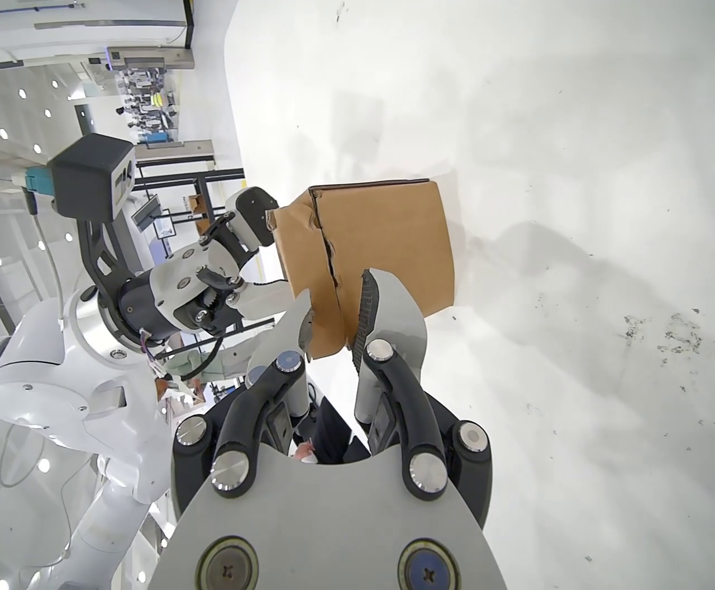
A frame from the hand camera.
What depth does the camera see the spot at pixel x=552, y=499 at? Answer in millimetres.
144mm
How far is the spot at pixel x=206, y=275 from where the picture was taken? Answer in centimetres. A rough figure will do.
19cm
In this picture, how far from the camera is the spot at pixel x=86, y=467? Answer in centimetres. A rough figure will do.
400cm
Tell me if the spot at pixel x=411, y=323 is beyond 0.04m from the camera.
yes
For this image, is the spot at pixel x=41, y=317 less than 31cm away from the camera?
yes
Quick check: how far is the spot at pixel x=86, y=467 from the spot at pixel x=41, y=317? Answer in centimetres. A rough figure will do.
581cm
